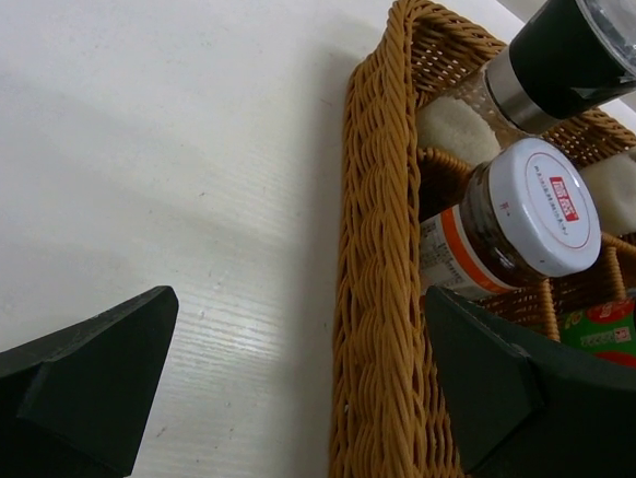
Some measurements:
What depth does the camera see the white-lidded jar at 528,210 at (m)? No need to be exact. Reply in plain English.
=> 0.17 metres from the camera.
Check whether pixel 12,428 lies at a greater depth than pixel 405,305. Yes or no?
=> No
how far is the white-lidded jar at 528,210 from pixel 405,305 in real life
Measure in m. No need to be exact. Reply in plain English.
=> That's roughly 0.06 metres.
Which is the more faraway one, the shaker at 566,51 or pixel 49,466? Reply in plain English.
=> It would be the shaker at 566,51.
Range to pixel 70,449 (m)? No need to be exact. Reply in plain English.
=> 0.09 metres.
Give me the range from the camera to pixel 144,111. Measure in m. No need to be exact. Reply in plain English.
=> Estimated at 0.21 metres.
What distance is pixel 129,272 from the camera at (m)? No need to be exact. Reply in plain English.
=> About 0.18 metres from the camera.
